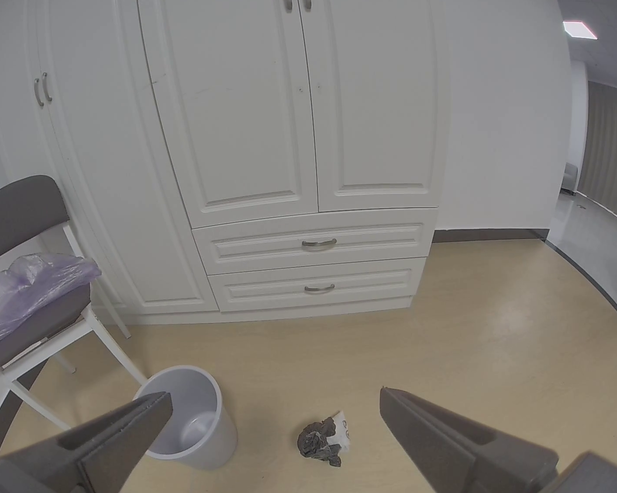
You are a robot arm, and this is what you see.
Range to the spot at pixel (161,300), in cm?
Around 78.2 cm.
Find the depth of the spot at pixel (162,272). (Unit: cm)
It's 71.9 cm away.
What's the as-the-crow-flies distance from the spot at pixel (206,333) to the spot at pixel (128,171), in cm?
About 67.6 cm apart.
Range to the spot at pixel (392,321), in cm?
Close to 86.8 cm.
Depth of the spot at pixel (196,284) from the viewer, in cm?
That's 76.0 cm.
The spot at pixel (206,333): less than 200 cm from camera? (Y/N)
Y
